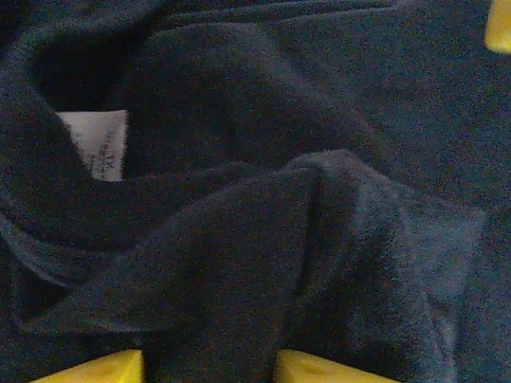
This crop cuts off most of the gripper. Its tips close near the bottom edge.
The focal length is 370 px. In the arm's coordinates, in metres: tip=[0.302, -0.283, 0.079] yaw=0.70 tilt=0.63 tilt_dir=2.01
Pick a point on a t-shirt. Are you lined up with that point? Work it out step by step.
T-shirt: at (306, 246)
Going straight down, the gripper lands at: (209, 369)
Offset right in the image: about 0.017 m
Offset up in the image: about 0.028 m
Image right, in the arm's axes = (cos(yaw), sin(yaw)) = (cos(0.70), sin(0.70)) = (0.765, 0.644)
Image up, in the arm's axes = (-sin(yaw), cos(yaw)) = (-0.644, 0.765)
Move = offset right * image right + offset up * image up = 0.017 * (0.765, 0.644) + 0.028 * (-0.644, 0.765) = (-0.005, 0.032) m
New position = tip + move = (0.302, -0.283) + (-0.005, 0.032) = (0.297, -0.251) m
Length of the move = sqrt((-0.005)^2 + 0.032^2) = 0.032 m
Lined up (within 0.02 m)? 0.032 >= 0.02, so no
